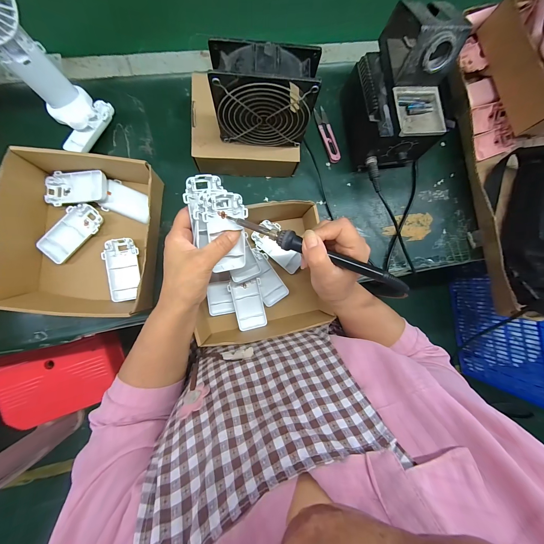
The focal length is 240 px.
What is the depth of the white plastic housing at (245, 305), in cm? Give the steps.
Endpoints: (243, 283), (255, 329)
Real size ≈ 7.6 cm
Apparent size = √((255 - 243)² + (329 - 283)²) = 48 px
Depth = focal length · real size / apparent size = 240 · 7.6 / 48 = 38.0 cm
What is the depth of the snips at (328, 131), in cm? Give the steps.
Endpoints: (319, 107), (338, 162)
Real size ≈ 10.5 cm
Apparent size = √((338 - 319)² + (162 - 107)²) = 58 px
Depth = focal length · real size / apparent size = 240 · 10.5 / 58 = 43.4 cm
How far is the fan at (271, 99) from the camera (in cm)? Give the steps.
Endpoints: (208, 84), (320, 84)
Real size ≈ 14.2 cm
Apparent size = 320 - 208 = 112 px
Depth = focal length · real size / apparent size = 240 · 14.2 / 112 = 30.4 cm
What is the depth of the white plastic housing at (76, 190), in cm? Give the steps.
Endpoints: (45, 189), (107, 187)
Real size ≈ 9.5 cm
Apparent size = √((107 - 45)² + (189 - 187)²) = 62 px
Depth = focal length · real size / apparent size = 240 · 9.5 / 62 = 36.8 cm
